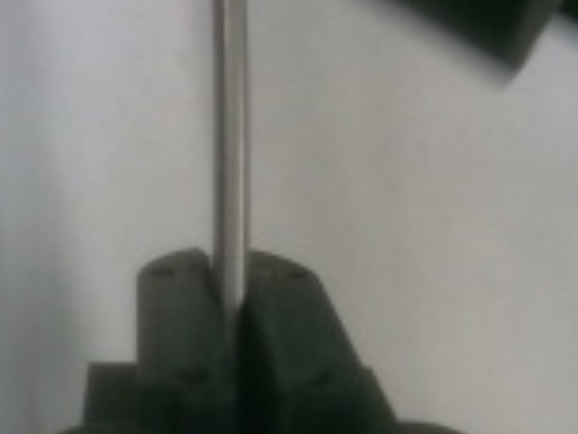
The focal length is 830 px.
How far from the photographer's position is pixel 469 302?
175mm

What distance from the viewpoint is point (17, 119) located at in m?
0.132

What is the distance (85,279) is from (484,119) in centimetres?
10.2

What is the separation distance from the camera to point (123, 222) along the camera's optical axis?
0.137 metres

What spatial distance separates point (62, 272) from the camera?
0.129 metres

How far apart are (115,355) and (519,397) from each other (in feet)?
0.286

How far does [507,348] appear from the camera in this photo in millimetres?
177

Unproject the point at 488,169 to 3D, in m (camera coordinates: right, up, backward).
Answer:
(0.042, 0.010, -0.189)

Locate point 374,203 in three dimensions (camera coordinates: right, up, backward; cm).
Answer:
(1.6, 0.2, -16.9)

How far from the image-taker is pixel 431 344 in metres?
0.167

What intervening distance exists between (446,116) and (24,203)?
0.097m

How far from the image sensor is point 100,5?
0.147m

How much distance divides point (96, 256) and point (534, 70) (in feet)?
0.396

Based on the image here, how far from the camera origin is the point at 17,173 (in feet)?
0.424

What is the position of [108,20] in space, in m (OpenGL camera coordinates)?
(-0.033, 0.035, -0.147)

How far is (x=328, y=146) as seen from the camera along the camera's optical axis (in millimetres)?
166
